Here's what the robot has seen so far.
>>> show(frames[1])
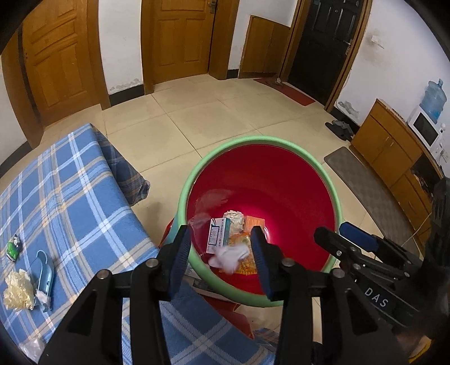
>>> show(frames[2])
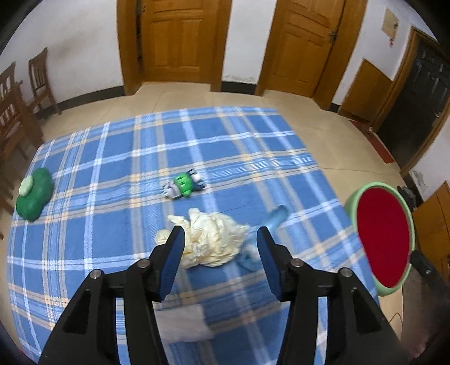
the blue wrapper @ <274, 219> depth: 0.175m
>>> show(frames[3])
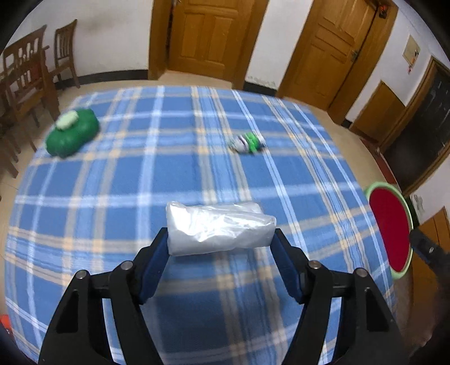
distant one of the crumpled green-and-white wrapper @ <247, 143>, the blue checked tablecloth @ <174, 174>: the crumpled green-and-white wrapper
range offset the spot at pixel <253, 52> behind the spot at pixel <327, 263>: 1.070m
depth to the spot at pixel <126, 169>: 0.175m
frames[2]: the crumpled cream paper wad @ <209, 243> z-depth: 0.139m
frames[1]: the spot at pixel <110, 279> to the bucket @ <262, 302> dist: 0.153m
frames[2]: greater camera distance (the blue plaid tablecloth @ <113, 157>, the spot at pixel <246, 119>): the spot at pixel <246, 119>
